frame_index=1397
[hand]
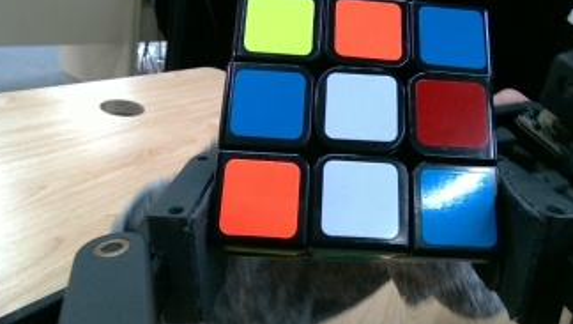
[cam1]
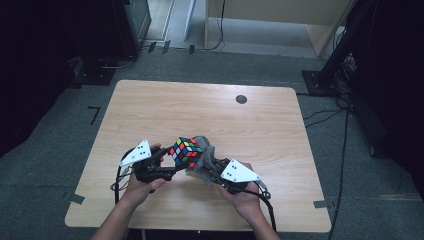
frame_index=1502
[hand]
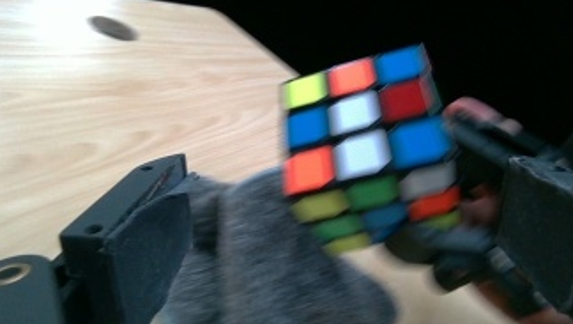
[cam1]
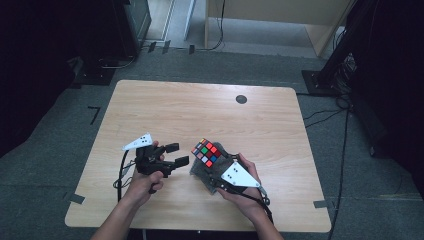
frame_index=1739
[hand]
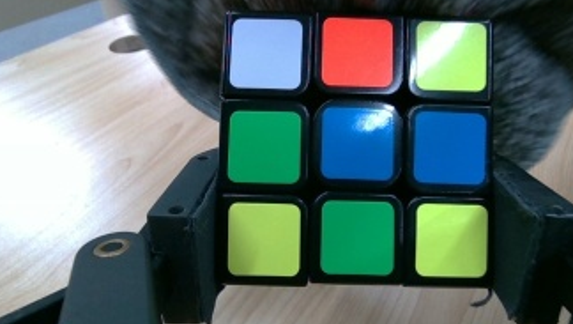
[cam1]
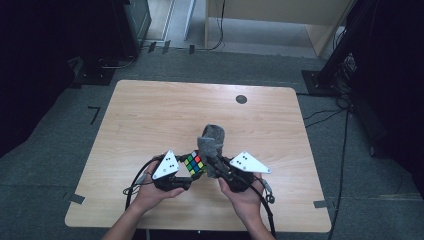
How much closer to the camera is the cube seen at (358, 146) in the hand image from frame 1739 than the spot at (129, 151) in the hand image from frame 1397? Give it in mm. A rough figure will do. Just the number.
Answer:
303
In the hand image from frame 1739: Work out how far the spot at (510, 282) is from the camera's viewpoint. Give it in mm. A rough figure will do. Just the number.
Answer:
77
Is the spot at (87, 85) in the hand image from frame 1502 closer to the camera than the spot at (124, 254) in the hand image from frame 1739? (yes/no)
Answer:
no
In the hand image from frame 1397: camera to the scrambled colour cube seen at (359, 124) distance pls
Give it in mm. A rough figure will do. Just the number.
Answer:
86
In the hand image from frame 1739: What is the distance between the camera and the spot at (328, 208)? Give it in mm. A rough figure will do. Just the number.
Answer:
86
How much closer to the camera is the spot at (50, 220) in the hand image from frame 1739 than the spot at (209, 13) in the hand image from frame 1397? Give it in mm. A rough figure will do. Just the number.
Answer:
1210
